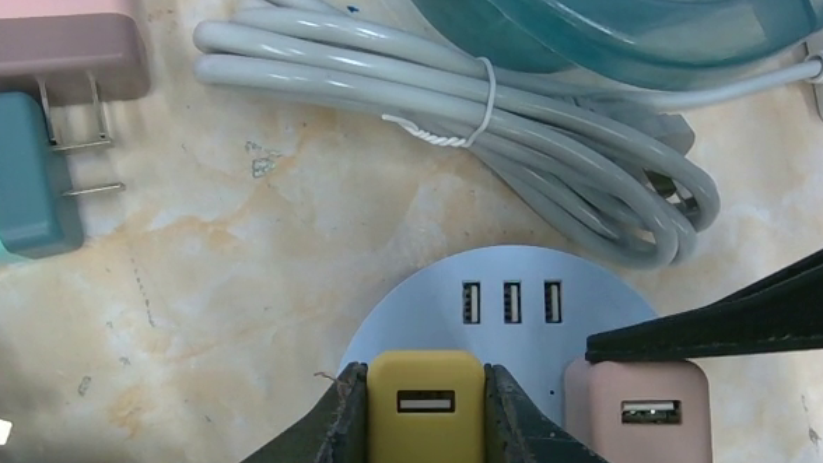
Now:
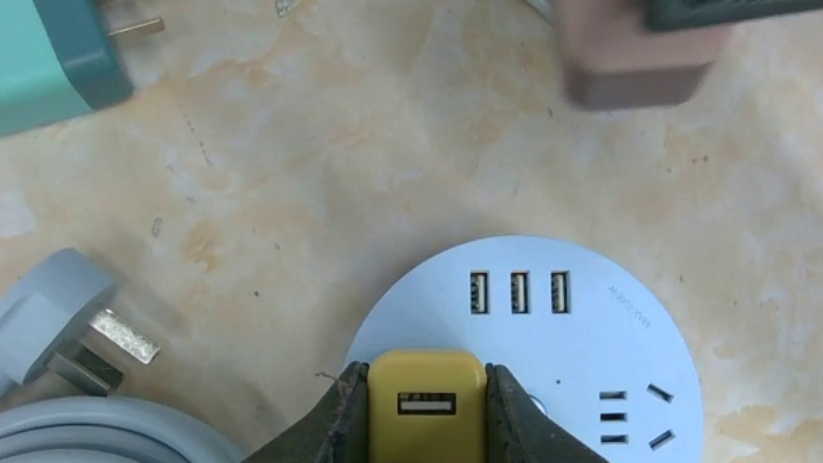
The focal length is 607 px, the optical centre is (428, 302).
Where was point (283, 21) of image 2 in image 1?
[257, 182]
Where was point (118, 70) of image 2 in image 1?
[63, 237]
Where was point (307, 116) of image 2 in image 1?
[264, 285]
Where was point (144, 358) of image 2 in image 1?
out of view
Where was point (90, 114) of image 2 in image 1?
[32, 260]
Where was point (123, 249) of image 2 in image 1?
[44, 405]
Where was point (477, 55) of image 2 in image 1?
[455, 239]
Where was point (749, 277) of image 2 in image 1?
out of view
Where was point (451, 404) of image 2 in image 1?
moved
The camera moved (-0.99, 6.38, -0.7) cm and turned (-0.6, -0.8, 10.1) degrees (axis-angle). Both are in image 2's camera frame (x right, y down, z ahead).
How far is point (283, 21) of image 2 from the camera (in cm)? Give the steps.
In image 1: (257, 182)
Lens distortion: small
With the camera's turn undone = (257, 182) rotated by (0.6, 0.8, -10.1) degrees = (247, 207)
Disparity in y = 207 − 21 = 186 px
Pixels from centre = 207 − 302 = -95 px
Depth = (focal length × move down − pixels from centre × move ahead) ÷ disparity = (607 × 6.38 − (-95) × (-0.7)) ÷ 186 = (3872.66 − 66.5) ÷ 186 = 3806.16 ÷ 186 = 20.5 cm
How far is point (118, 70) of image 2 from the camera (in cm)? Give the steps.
In image 1: (63, 237)
Lens distortion: small
With the camera's turn undone = (63, 237) rotated by (0.6, 0.8, -10.1) degrees = (68, 295)
Disparity in y = 295 − 70 = 225 px
Pixels from centre = 295 − 302 = -7 px
Depth = (focal length × move down − pixels from centre × move ahead) ÷ disparity = (607 × 6.38 − (-7) × (-0.7)) ÷ 225 = (3872.66 − 4.9) ÷ 225 = 3867.76 ÷ 225 = 17.2 cm
